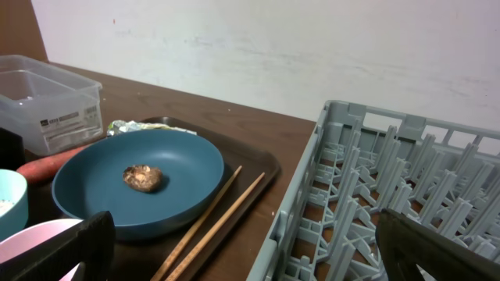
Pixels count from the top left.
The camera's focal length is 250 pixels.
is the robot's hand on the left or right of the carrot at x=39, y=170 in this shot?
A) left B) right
B) right
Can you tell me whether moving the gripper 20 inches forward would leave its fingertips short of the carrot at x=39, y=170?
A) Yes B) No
B) No
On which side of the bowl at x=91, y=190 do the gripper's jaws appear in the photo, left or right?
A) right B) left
A) right
